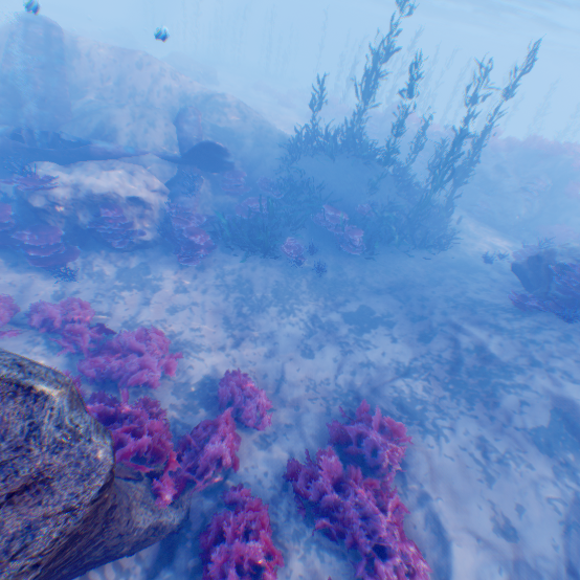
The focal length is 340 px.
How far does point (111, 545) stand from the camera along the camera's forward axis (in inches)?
170

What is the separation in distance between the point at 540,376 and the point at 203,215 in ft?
39.2

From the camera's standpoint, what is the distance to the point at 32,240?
10.1m

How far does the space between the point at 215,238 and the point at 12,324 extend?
6.59 meters

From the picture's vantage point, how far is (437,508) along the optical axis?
19.9ft

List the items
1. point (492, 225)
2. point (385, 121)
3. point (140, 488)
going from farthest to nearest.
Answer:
point (385, 121), point (492, 225), point (140, 488)

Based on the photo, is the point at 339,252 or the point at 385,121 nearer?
the point at 339,252

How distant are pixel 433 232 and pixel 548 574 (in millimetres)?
11942

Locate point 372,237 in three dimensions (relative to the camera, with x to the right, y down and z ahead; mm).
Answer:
(3487, -2246, 13936)

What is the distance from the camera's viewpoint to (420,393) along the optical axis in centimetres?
807

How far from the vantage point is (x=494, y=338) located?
28.6 feet

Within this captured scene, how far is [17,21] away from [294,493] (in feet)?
66.1

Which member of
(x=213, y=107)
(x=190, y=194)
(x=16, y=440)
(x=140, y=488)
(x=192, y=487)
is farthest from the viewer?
(x=213, y=107)

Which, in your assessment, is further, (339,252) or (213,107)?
(213,107)

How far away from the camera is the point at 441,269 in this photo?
41.0 ft

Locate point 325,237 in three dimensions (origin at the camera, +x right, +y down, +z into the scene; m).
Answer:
(1.46, -2.17, 13.56)

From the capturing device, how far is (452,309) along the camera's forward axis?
33.5 feet

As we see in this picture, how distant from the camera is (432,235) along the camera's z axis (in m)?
14.3

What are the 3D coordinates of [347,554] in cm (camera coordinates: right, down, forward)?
(89, 406, 524)

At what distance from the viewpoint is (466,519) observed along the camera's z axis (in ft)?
19.4

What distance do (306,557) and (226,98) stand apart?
18.0 metres

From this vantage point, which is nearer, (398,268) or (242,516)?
(242,516)

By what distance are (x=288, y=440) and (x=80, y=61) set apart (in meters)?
19.6
